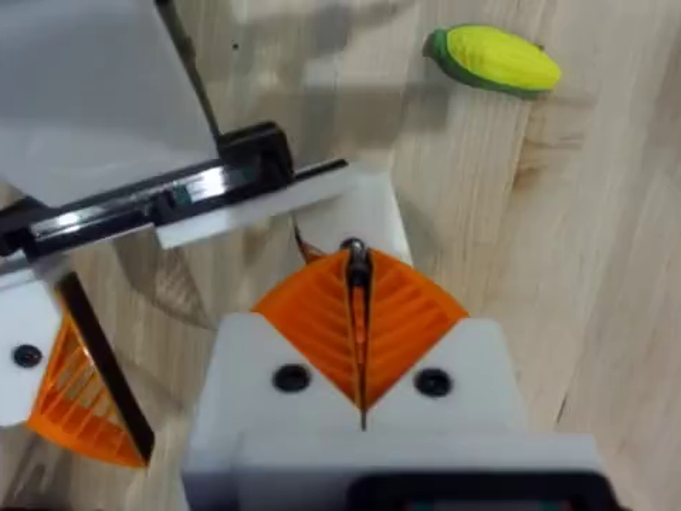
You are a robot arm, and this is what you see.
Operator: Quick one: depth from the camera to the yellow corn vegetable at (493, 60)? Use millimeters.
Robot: It's about 326 mm away.
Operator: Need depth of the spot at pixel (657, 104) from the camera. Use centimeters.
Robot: It's about 37.2 cm away.
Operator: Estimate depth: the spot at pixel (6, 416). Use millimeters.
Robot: It's roughly 202 mm from the lens.
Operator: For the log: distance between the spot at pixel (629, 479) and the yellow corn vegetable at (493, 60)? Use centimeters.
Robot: Roughly 38.9 cm.
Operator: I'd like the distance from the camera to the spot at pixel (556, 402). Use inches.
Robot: 17.2 in, roughly.
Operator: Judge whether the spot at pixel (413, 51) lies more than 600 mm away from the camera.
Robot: no
